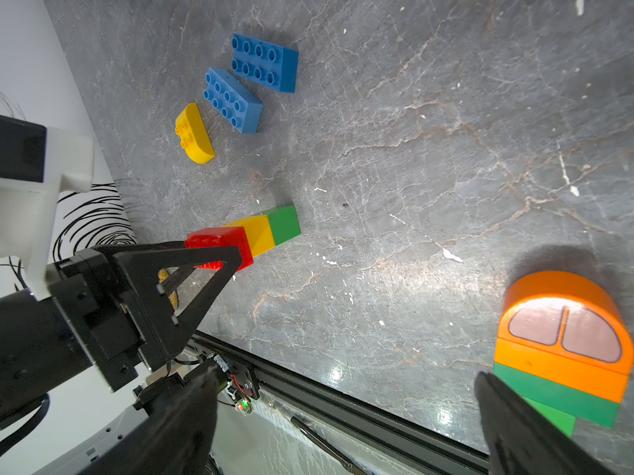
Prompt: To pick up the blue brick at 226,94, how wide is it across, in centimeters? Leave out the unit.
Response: 3.6

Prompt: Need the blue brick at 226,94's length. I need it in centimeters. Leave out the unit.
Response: 7.0

